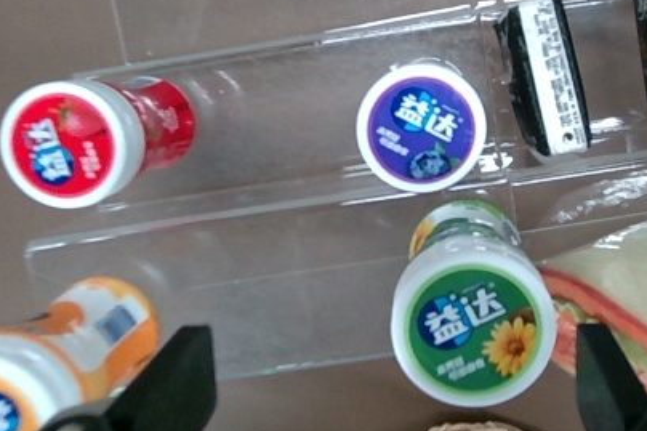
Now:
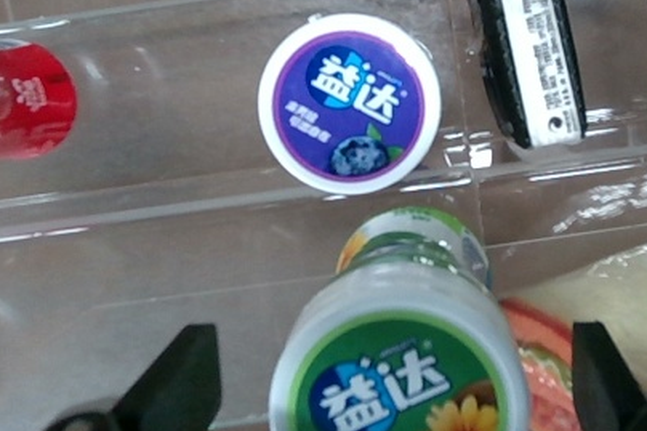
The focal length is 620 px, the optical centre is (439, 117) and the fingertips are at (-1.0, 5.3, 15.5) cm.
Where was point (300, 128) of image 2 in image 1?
[387, 146]
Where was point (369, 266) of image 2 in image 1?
[443, 240]
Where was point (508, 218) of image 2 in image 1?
[534, 207]
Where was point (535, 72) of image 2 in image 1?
[552, 100]
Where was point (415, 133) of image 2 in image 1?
[469, 148]
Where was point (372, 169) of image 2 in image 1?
[438, 173]
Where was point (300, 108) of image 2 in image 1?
[387, 131]
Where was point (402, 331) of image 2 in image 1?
[474, 276]
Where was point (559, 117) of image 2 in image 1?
[571, 133]
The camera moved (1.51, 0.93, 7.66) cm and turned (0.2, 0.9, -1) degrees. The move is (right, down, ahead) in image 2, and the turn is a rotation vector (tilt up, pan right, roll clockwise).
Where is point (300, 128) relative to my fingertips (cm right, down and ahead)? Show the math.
In image 1: (387, 146)
Lens distortion: small
Corrected for the turn = (387, 146) rotated by (-0.2, -0.9, 1) degrees = (377, 147)
Parallax in x = 377 − 300 = 77 px
Pixels from centre = 377 − 439 = -62 px
Depth = (focal length × move right − pixels from centre × move ahead) ÷ parallax = (620 × 1.51 − (-62) × 7.66) ÷ 77 = (936.2 − (-474.92)) ÷ 77 = 1411.12 ÷ 77 = 18.3 cm
Right of the camera = (x − centre x) × depth ÷ focal length = (300 − 439) × 18.3 ÷ 620 = -4.1 cm
Down from the camera = (y − centre y) × depth ÷ focal length = (128 − 117) × 18.3 ÷ 620 = 0.3 cm
Offset = (right, down, depth) − fingertips = (-4.1, 0.3, 18.3) − (-1.0, 5.3, 15.5) = (-3.1, -5.0, 2.8) cm
Would closing now pinch that exact spot? no
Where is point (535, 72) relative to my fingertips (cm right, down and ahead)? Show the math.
In image 1: (552, 100)
Lens distortion: small
Corrected for the turn = (552, 100) rotated by (-0.2, -0.9, 1) degrees = (542, 104)
Parallax in y = 104 − 72 = 32 px
Pixels from centre = 104 − 117 = -13 px
Depth = (focal length × move down − pixels from centre × move ahead) ÷ parallax = (620 × 0.93 − (-13) × 7.66) ÷ 32 = (576.6 − (-99.58)) ÷ 32 = 676.18 ÷ 32 = 21.1 cm
Right of the camera = (x − centre x) × depth ÷ focal length = (535 − 439) × 21.1 ÷ 620 = 3.3 cm
Down from the camera = (y − centre y) × depth ÷ focal length = (72 − 117) × 21.1 ÷ 620 = -1.5 cm
Offset = (right, down, depth) − fingertips = (3.3, -1.5, 21.1) − (-1.0, 5.3, 15.5) = (4.3, -6.8, 5.6) cm
Would closing now pinch that exact spot? no
